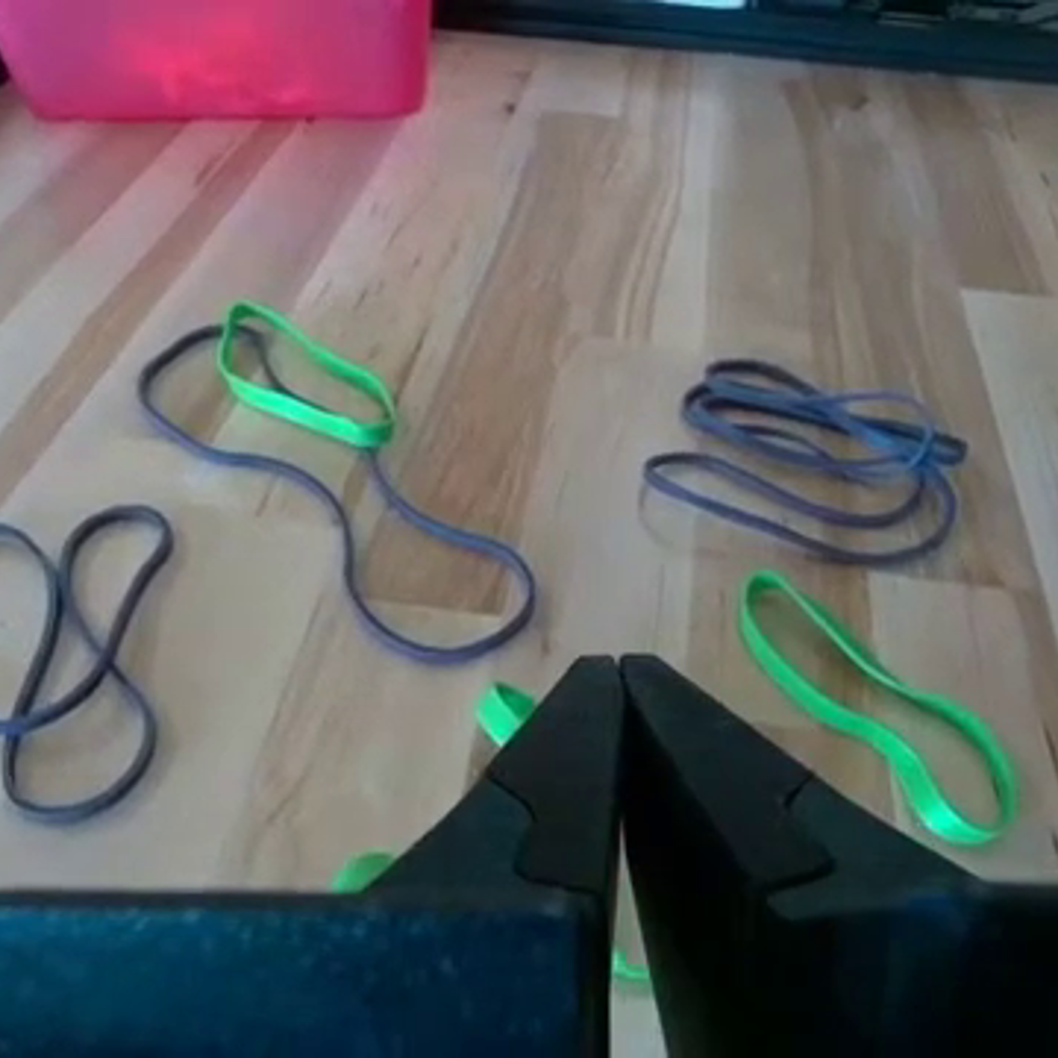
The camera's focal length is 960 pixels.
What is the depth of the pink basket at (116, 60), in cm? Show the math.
Actual size ≈ 16.7 cm
Edges: (7, 60), (427, 60)
Apparent size = 427 − 7 = 420 px
Depth = focal length × actual size / apparent size = 960 × 16.7 / 420 = 38.2 cm
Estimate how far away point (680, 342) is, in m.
0.304
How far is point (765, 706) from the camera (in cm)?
21.0
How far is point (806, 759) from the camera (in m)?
0.201
